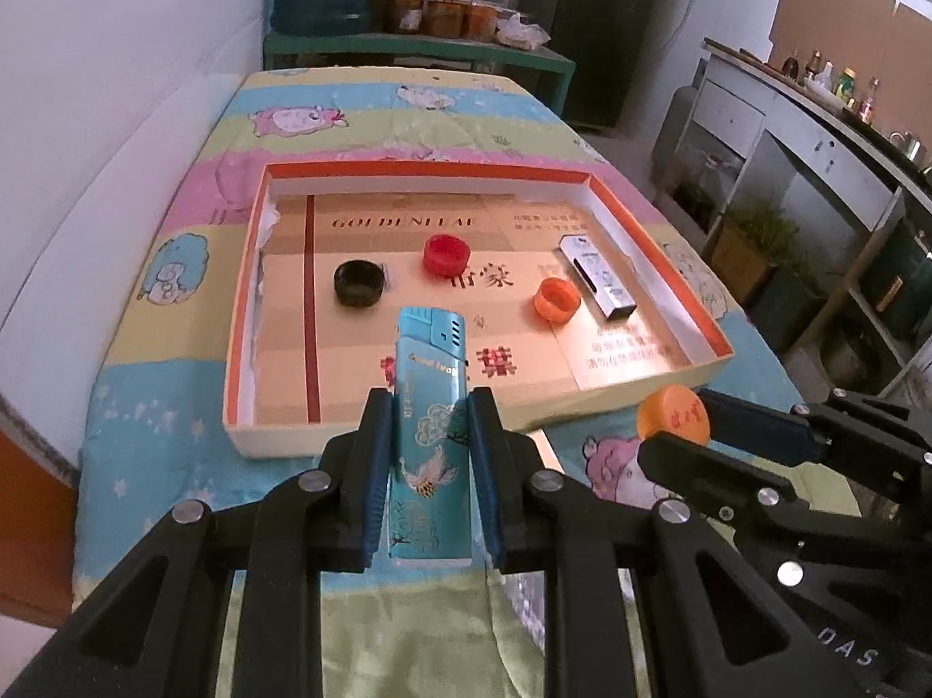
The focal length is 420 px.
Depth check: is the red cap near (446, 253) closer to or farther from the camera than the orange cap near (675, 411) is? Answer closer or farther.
farther
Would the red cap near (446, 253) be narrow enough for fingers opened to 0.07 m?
Yes
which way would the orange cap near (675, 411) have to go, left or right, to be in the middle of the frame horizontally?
left
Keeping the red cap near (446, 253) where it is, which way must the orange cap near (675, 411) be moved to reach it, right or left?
left
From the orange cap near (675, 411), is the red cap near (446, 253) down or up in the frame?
up
